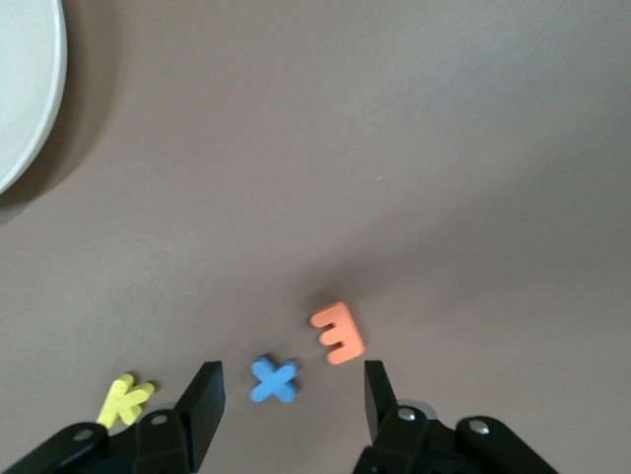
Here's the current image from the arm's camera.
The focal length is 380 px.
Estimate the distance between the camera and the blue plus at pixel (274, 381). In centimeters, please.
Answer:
The distance between the camera and the blue plus at pixel (274, 381) comes out to 21.6 centimetres.
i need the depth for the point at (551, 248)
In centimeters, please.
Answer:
Seen from the camera, the point at (551, 248) lies at a depth of 21.0 centimetres.
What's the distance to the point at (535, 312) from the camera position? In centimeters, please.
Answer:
The distance from the camera to the point at (535, 312) is 21.4 centimetres.
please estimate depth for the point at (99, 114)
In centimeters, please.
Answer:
The point at (99, 114) lies at roughly 20.9 centimetres from the camera.
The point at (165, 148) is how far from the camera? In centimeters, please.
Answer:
The distance between the camera and the point at (165, 148) comes out to 21.0 centimetres.
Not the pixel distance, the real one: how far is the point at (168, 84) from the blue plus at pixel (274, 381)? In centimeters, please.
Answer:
As the crow flies, the point at (168, 84) to the blue plus at pixel (274, 381) is 17.5 centimetres.
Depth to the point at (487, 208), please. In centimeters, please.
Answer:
The point at (487, 208) has a depth from the camera of 20.8 centimetres.
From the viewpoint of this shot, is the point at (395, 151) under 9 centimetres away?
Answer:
no
